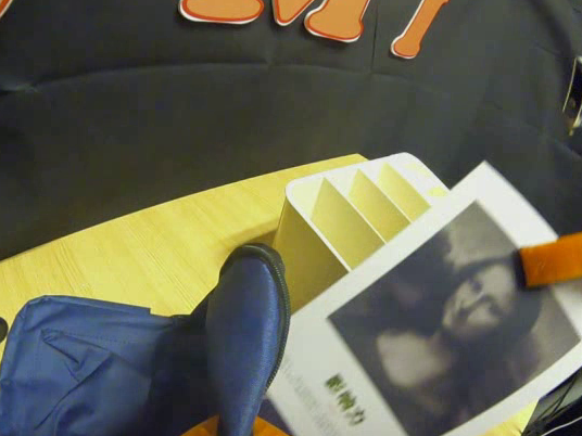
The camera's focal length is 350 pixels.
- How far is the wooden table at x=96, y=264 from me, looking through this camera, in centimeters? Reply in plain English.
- From the lens, the wooden table at x=96, y=264 is about 49 centimeters away.
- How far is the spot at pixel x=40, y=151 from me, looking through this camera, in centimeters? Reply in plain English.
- From the lens, the spot at pixel x=40, y=151 is about 35 centimeters away.
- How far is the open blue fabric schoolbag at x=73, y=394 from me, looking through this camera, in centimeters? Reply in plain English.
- From the lens, the open blue fabric schoolbag at x=73, y=394 is about 24 centimeters away.
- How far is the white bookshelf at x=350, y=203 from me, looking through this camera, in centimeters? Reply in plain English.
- From the lens, the white bookshelf at x=350, y=203 is about 48 centimeters away.
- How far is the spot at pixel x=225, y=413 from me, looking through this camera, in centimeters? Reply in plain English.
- From the lens, the spot at pixel x=225, y=413 is about 11 centimeters away.
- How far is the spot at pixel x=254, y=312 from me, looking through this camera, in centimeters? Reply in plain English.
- From the lens, the spot at pixel x=254, y=312 is about 13 centimeters away.
